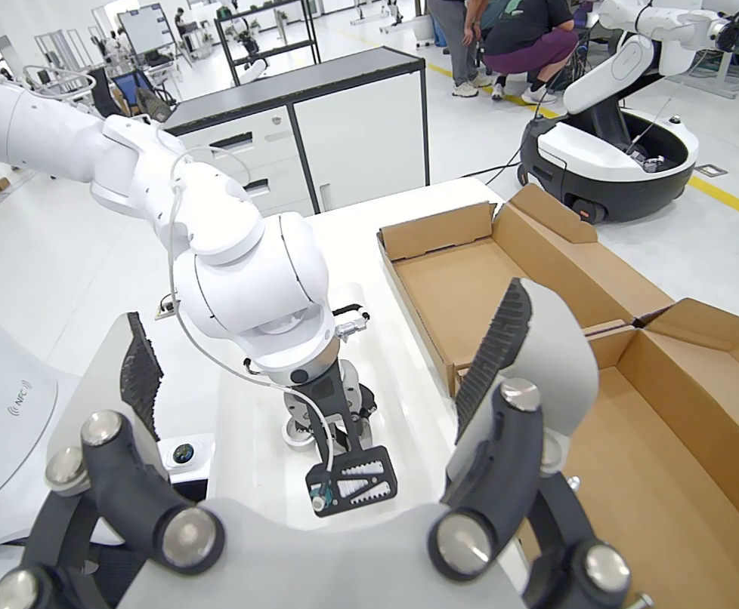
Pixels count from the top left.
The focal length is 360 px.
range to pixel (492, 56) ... 9.6 feet
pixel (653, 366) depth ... 1.4 feet
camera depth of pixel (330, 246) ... 2.5 feet
